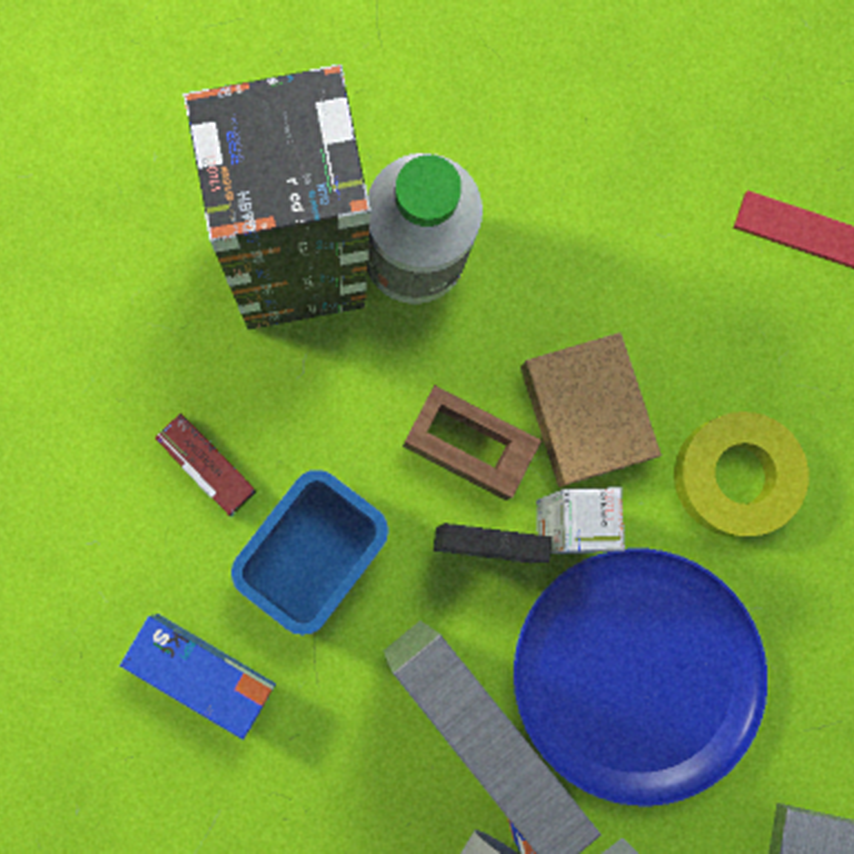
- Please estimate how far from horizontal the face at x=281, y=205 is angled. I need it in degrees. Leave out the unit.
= 0
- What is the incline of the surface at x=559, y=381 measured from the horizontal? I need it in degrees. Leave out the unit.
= 0
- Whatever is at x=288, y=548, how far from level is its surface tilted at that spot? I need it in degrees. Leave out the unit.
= 0
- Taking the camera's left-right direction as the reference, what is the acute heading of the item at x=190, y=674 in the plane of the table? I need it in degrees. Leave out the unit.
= 30
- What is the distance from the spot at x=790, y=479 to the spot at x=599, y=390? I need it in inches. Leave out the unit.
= 4
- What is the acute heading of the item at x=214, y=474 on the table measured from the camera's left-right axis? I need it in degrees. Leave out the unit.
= 45
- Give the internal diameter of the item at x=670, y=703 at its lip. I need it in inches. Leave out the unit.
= 5
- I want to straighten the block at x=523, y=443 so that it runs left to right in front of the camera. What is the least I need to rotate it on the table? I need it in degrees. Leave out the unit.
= 27
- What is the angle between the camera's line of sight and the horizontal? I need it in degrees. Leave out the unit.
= 82
